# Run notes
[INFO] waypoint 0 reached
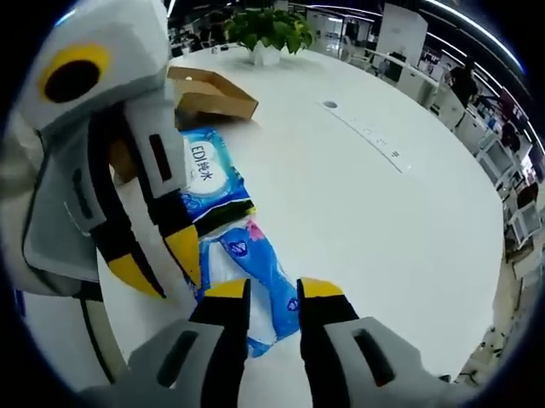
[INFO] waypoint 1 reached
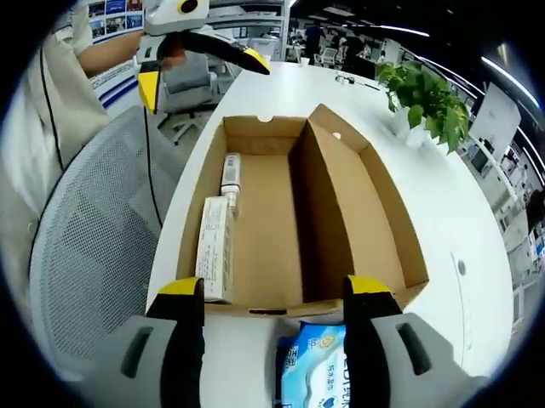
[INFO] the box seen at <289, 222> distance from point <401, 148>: 0.459 meters
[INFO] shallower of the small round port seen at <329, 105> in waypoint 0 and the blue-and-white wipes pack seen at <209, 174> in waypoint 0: The blue-and-white wipes pack
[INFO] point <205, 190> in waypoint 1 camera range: 0.214 meters
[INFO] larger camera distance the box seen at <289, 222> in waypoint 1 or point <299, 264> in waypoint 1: The box seen at <289, 222> in waypoint 1
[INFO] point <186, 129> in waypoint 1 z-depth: 1.678 meters
